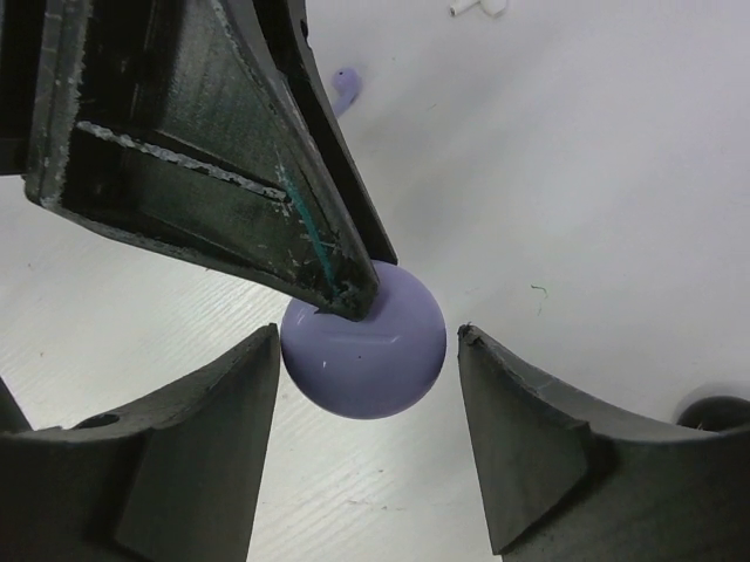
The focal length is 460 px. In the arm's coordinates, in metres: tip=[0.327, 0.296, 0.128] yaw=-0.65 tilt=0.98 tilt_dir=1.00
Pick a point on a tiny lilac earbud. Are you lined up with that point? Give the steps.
Tiny lilac earbud: pixel (347, 82)
Where the gripper would land if lowered vertically: (369, 334)
Offset right in the picture ≈ -0.027 m
Offset up in the picture ≈ 0.146 m
Picture right, in the arm's axes = (cos(yaw), sin(yaw)) = (cos(-0.65), sin(-0.65)) = (0.796, -0.605)
Picture up, in the arm's axes = (-sin(yaw), cos(yaw)) = (0.605, 0.796)
Move = offset right * picture right + offset up * picture up = -0.027 * (0.796, -0.605) + 0.146 * (0.605, 0.796) = (0.067, 0.133) m
Goal = tip + move = (0.327, 0.296) + (0.067, 0.133) = (0.394, 0.429) m
Distance to move = sqrt(0.067^2 + 0.133^2) = 0.149 m
Lined up (within 0.02 m)? 0.149 >= 0.02, so no
